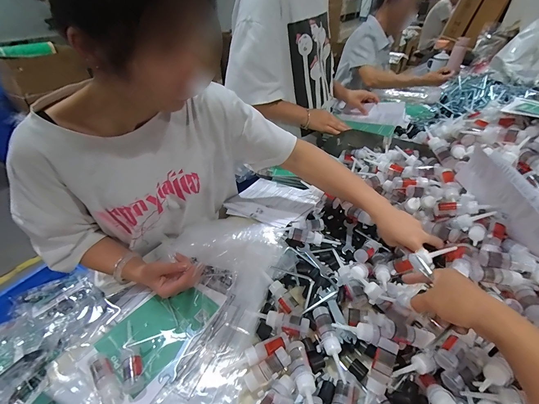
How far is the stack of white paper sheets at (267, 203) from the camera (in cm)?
72.7
